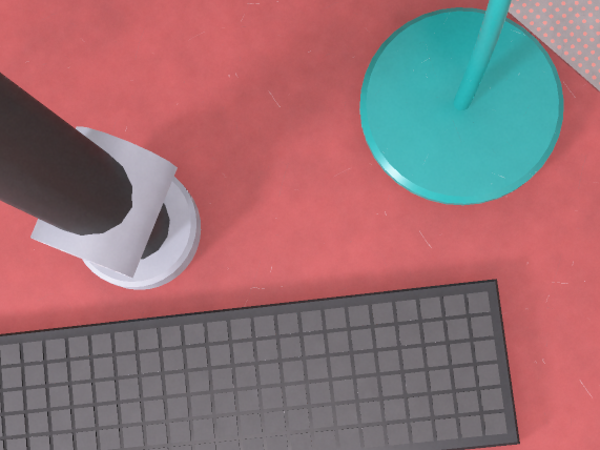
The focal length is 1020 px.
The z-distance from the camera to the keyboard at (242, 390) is 81.4 centimeters.
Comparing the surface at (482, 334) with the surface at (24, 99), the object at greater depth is the surface at (482, 334).
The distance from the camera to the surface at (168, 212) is 81.5 centimeters.
